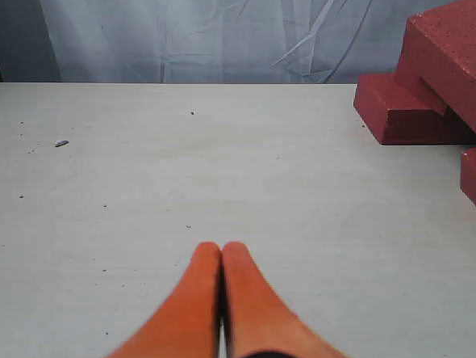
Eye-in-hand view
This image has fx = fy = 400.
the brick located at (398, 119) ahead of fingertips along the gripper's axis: 0.374 m
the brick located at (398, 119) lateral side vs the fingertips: right
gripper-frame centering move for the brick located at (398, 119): 0.218 m to the right, then 0.043 m down
